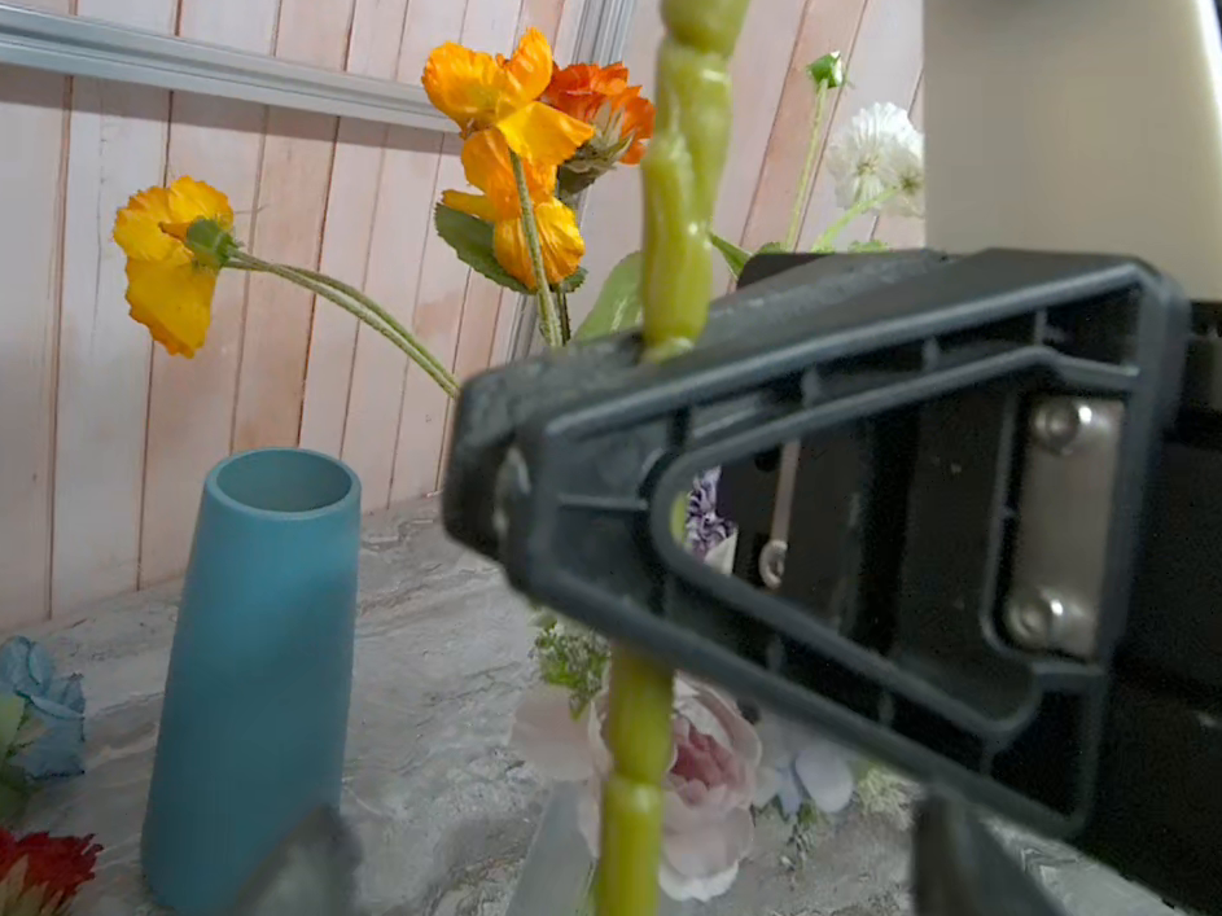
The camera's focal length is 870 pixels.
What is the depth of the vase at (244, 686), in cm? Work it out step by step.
Physical size ~ 8.6 cm
Endpoints: (168, 674), (350, 703)
Size in pixels = sqrt((350 - 168)**2 + (703 - 674)**2) = 184 px
Depth = focal length * physical size / size in pixels = 870 * 8.6 / 184 = 40.7 cm
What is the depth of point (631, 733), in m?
0.089
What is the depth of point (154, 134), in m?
0.609
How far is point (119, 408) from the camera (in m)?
0.643
